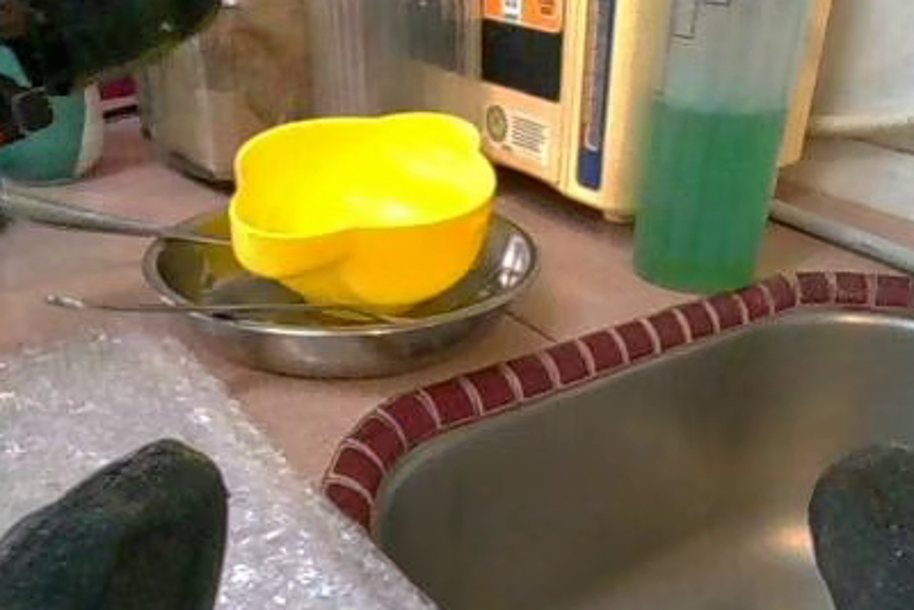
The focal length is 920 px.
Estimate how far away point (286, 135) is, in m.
0.396
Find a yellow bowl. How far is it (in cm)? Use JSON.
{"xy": [323, 179], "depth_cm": 40.6}
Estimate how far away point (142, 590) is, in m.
0.076
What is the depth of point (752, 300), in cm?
42.7
